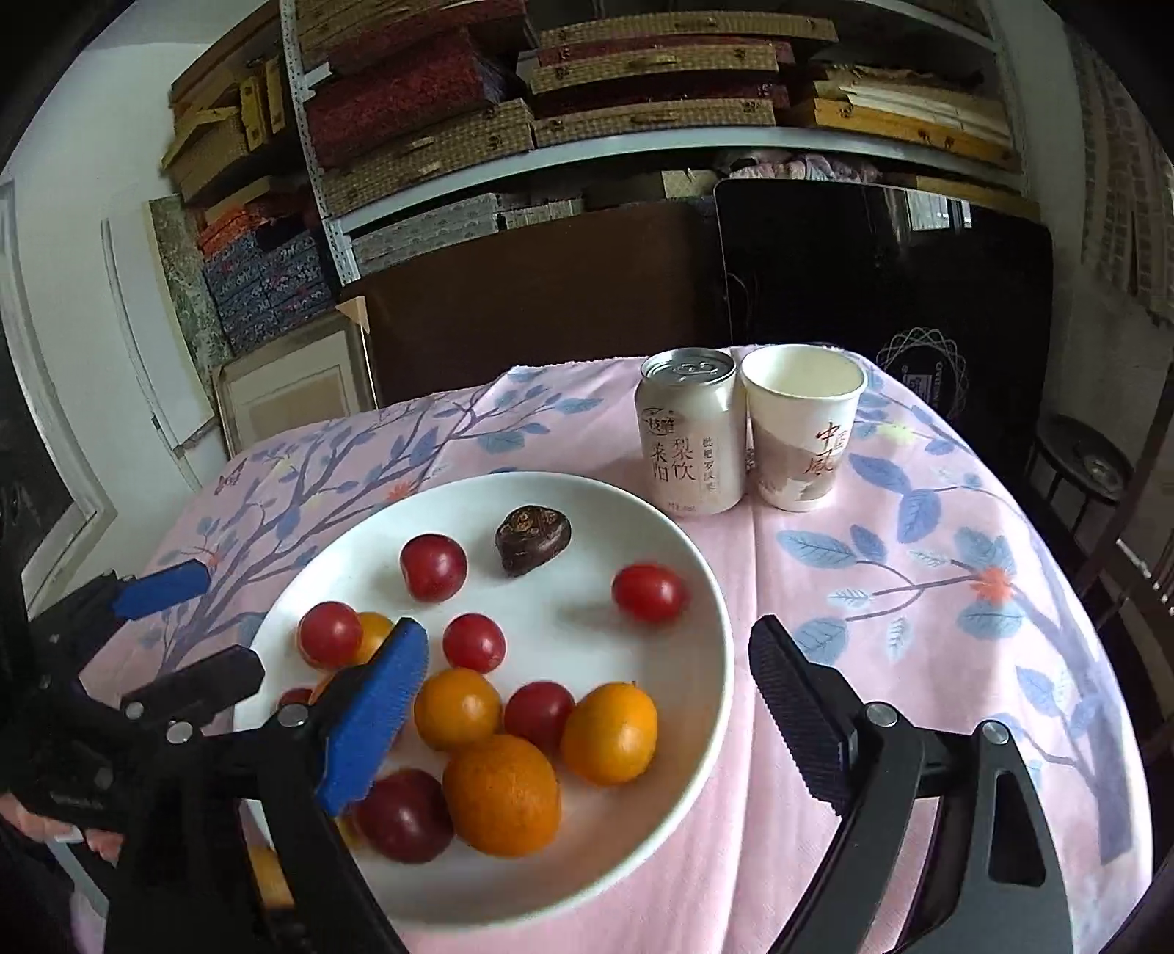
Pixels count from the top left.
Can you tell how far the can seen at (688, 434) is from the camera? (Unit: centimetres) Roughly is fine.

23 centimetres

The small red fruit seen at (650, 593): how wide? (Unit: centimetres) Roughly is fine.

3 centimetres

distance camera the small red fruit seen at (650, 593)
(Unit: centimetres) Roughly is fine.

19 centimetres

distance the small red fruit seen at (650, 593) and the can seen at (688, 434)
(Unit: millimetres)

89 millimetres

